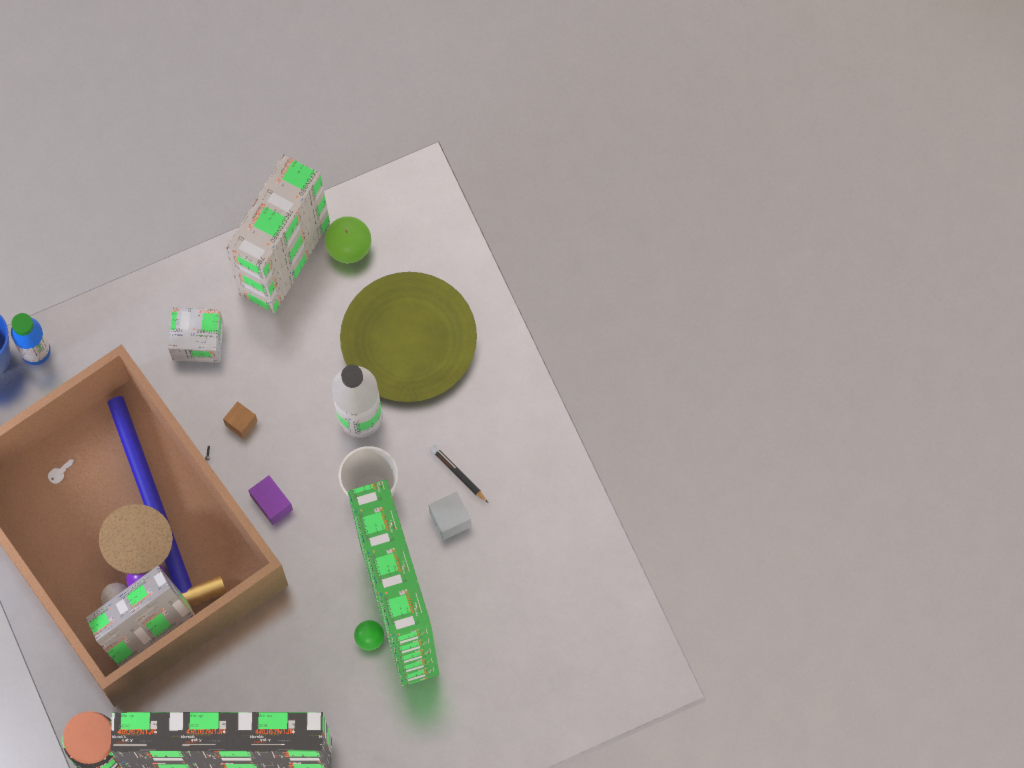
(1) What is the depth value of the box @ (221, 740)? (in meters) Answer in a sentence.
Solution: Measured from the camera, the box @ (221, 740) is 4.50 metres away.
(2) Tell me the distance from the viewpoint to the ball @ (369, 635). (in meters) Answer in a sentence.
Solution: The camera depth at the ball @ (369, 635) is 4.69 metres.
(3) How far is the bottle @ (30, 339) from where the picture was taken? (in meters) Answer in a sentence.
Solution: The bottle @ (30, 339) lies at roughly 4.77 metres from the camera.
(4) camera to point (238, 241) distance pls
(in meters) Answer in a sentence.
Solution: Point (238, 241) is at a depth of 4.70 metres.
